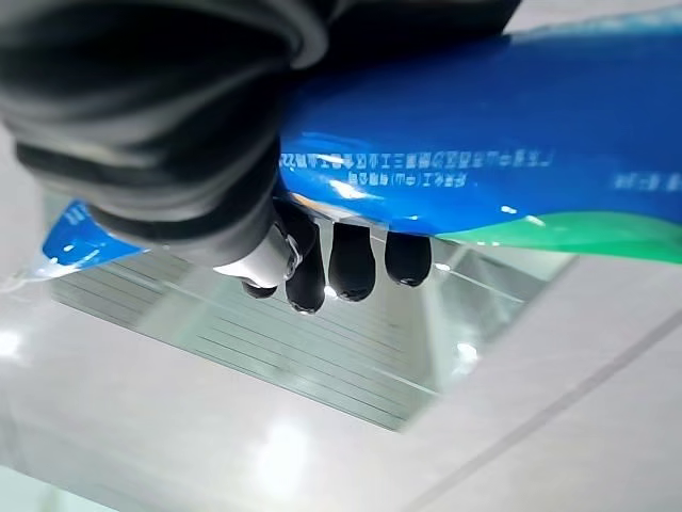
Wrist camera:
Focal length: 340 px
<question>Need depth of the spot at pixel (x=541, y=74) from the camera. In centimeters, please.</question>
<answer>Maybe 6.1 cm.</answer>
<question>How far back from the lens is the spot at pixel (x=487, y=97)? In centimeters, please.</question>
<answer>6.4 cm.</answer>
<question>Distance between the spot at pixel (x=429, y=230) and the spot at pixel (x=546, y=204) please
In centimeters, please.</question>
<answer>It comes to 2.5 cm.</answer>
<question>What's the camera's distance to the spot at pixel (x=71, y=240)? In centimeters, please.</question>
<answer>Its depth is about 15.2 cm.</answer>
